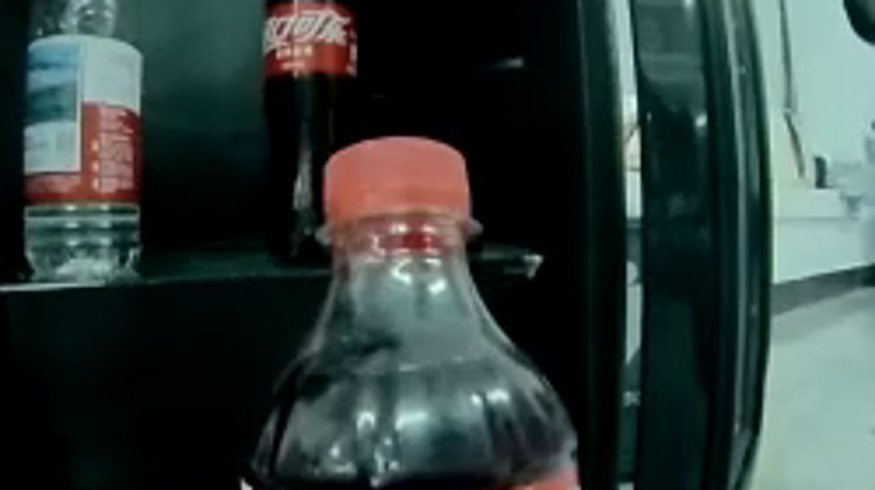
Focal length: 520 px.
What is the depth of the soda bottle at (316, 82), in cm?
32.3
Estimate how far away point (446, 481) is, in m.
0.065
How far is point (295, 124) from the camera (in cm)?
31.5
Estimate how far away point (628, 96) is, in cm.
28.5
